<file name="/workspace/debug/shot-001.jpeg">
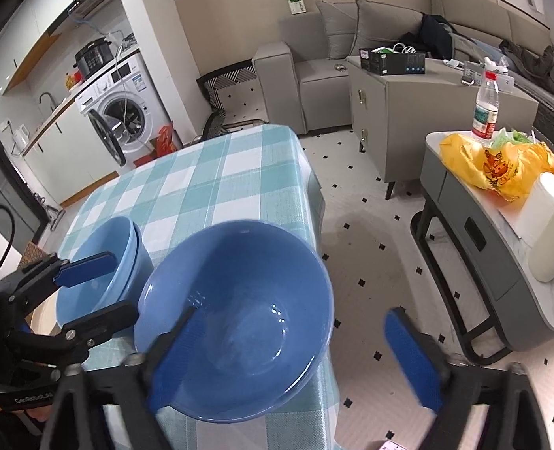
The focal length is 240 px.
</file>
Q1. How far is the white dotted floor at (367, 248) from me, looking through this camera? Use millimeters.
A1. Looks like 772 mm.

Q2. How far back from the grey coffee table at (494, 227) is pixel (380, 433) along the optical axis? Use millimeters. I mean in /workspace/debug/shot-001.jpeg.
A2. I'd say 71 mm.

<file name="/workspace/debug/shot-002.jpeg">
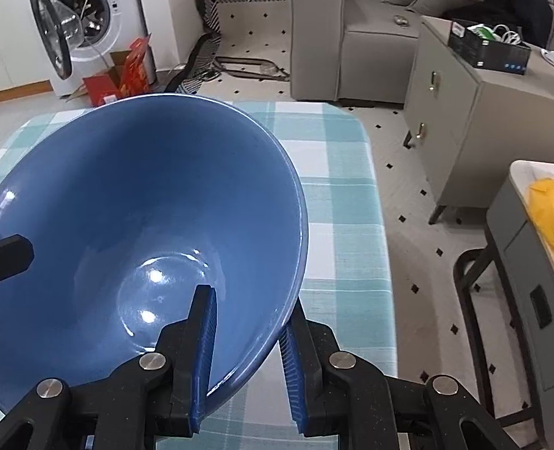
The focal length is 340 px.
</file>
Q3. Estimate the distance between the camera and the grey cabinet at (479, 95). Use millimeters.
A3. The depth is 584 mm.

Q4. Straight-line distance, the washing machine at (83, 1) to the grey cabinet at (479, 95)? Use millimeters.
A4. About 1554 mm apart.

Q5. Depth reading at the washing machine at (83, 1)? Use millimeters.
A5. 1096 mm or so.

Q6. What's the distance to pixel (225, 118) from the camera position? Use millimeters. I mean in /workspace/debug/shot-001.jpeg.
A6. 1861 mm from the camera.

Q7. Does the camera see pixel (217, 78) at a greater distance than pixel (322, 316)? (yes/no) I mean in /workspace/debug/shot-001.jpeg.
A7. yes

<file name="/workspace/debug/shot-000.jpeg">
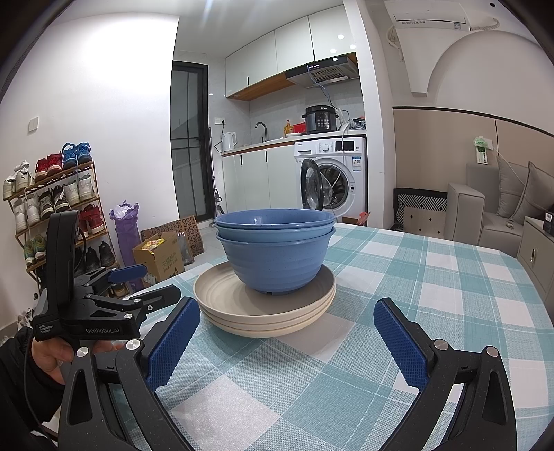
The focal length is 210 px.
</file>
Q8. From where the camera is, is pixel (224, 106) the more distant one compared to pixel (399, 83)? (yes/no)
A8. yes

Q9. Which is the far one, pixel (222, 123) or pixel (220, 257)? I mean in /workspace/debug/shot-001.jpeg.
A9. Looks like pixel (222, 123).

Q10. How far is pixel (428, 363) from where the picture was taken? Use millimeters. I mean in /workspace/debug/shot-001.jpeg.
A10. Depth: 62 mm.

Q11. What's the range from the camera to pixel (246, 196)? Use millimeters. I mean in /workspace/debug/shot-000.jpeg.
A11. The camera is 2415 mm from pixel (246, 196).

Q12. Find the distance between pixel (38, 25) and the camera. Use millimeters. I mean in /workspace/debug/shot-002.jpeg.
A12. It's roughly 1107 mm from the lens.

